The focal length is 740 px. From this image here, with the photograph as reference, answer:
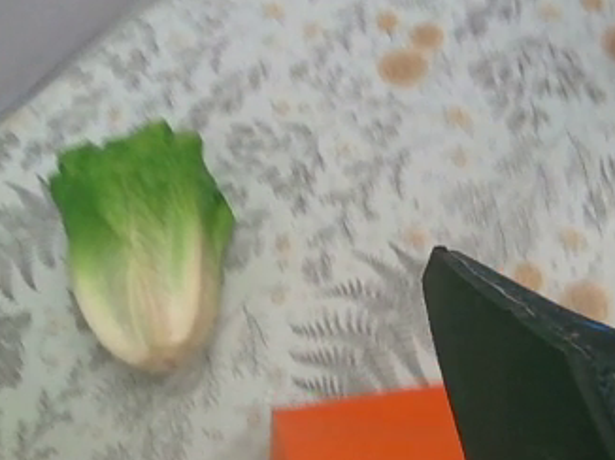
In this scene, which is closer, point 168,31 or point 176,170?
point 176,170

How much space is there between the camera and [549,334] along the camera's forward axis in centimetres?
10.3

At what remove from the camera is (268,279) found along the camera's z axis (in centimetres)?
54.8

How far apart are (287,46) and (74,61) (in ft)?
0.67

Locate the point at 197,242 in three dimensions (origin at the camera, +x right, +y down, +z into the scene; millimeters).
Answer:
(-73, 8, 488)

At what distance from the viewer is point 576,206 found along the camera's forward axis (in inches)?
22.02

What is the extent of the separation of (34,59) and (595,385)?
66.0 cm

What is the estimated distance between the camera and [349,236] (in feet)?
1.84

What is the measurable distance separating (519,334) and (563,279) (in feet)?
1.47

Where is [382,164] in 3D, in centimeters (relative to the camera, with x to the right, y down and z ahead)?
(5.7, -5.1, 58.9)

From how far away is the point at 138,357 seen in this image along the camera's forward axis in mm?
459

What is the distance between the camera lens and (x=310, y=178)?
58.8 cm

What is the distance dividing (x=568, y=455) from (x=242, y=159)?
518 millimetres

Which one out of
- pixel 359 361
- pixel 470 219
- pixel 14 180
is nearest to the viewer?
pixel 359 361

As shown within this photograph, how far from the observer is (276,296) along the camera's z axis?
0.54 metres

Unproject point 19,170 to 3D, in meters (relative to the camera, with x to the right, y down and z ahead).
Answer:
(-0.248, -0.051, 0.614)

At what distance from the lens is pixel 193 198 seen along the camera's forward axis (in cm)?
51.2

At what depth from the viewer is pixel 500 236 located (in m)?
0.55

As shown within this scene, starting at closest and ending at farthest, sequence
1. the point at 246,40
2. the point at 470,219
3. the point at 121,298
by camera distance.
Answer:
the point at 121,298 < the point at 470,219 < the point at 246,40

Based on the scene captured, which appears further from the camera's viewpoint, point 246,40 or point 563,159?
point 246,40

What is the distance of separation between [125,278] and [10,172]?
22.2 cm

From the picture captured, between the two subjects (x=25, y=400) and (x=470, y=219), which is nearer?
(x=25, y=400)

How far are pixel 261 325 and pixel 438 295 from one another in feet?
1.28
